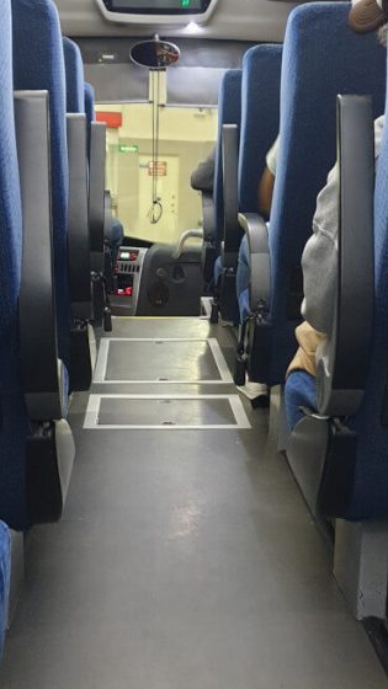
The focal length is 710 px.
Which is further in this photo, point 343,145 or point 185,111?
point 185,111

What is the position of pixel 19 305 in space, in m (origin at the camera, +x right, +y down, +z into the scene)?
(-0.28, -0.06, 1.12)

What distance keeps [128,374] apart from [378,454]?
2.48m

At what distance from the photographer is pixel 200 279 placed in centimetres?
739

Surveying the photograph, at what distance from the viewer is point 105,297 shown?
4189 millimetres

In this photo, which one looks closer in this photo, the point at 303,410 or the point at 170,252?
the point at 303,410

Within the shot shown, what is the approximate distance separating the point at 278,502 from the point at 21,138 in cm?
132

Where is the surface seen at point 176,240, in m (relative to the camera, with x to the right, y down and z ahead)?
(-0.20, -1.14, 7.97)

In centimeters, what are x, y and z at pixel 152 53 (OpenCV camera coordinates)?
(-46, -311, 790)

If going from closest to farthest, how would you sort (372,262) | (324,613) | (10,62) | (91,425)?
1. (10,62)
2. (372,262)
3. (324,613)
4. (91,425)

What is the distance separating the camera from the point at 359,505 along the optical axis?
1.37 meters

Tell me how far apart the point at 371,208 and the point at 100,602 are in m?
1.05

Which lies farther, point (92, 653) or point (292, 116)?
point (292, 116)

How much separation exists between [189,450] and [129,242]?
6.04 metres

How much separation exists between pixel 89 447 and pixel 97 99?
640 centimetres

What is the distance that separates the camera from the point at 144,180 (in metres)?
8.43

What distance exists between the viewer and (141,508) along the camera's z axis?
2089 mm

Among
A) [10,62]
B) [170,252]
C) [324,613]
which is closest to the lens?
[10,62]

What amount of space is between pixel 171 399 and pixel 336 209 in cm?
201

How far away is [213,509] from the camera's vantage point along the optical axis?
2082 millimetres

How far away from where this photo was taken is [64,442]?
53.8 inches

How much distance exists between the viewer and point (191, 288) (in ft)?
24.0

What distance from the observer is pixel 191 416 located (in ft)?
9.69
